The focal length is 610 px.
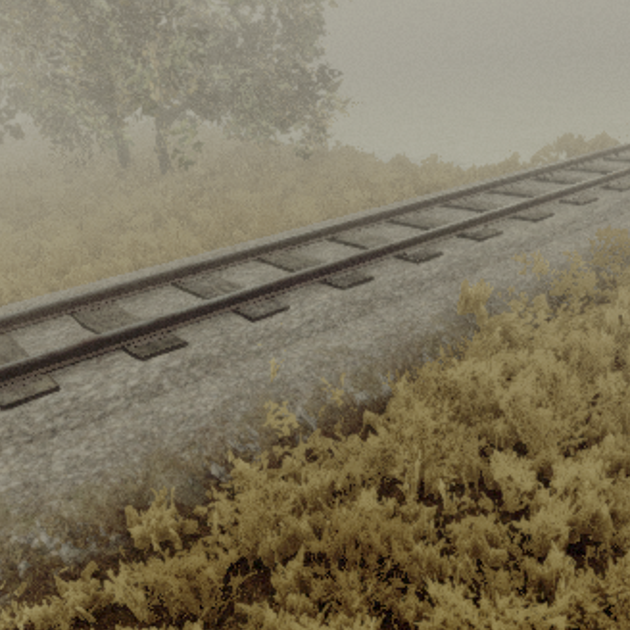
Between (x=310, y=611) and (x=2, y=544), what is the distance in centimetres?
237

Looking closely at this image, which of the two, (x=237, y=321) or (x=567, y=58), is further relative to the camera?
(x=567, y=58)

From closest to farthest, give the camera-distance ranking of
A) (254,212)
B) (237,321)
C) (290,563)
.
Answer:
1. (290,563)
2. (237,321)
3. (254,212)

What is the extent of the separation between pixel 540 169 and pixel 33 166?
15596 mm

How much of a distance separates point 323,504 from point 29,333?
4.77m

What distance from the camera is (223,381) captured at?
21.0ft

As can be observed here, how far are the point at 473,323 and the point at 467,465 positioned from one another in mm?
2613

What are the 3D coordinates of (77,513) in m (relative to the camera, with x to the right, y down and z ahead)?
(-1.87, 1.59, 4.80)

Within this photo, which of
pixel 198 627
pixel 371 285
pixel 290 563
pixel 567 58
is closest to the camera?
pixel 198 627

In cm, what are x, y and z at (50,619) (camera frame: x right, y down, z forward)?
(-185, 214, 413)

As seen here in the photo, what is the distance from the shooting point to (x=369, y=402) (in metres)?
6.32

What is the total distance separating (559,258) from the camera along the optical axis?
9.20 meters

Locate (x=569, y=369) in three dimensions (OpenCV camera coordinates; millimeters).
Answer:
(2680, 590, 6290)

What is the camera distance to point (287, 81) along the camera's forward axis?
62.2 ft

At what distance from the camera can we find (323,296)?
26.3 feet

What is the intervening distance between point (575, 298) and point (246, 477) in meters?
5.45

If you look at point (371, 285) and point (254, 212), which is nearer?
point (371, 285)

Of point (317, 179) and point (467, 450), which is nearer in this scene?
point (467, 450)

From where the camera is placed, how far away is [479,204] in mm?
11697

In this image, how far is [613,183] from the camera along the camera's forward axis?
12.4 metres

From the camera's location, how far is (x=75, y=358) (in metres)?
6.69

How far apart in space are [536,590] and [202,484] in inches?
114

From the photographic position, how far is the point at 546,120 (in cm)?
3248
